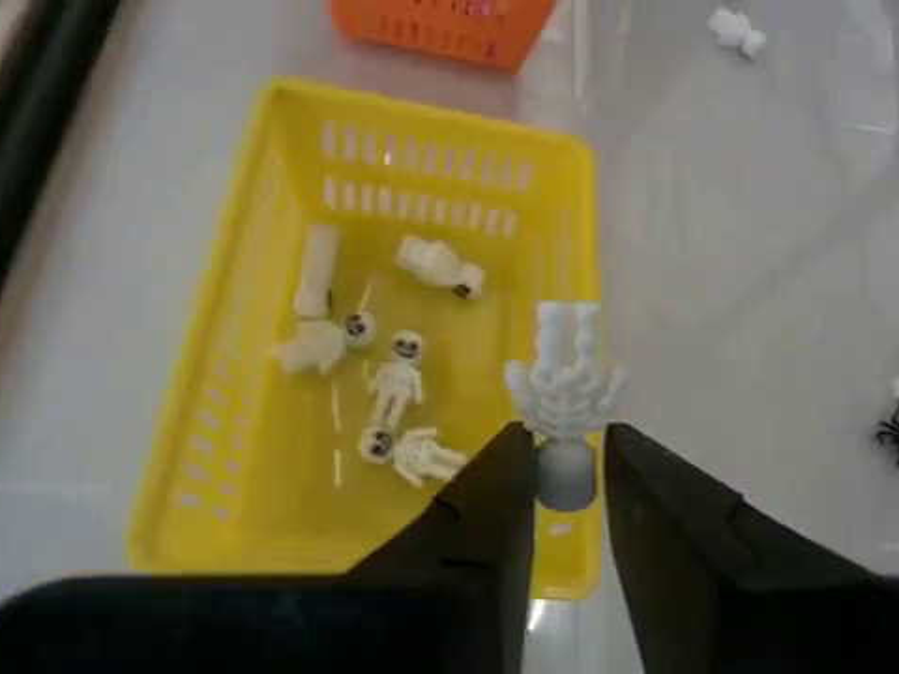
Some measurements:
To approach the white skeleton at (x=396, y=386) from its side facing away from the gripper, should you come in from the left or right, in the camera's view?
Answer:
left
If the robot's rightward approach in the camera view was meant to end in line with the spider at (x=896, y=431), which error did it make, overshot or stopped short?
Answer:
stopped short
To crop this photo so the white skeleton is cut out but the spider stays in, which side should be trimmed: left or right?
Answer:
left
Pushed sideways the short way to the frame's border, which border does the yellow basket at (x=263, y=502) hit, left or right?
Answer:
left
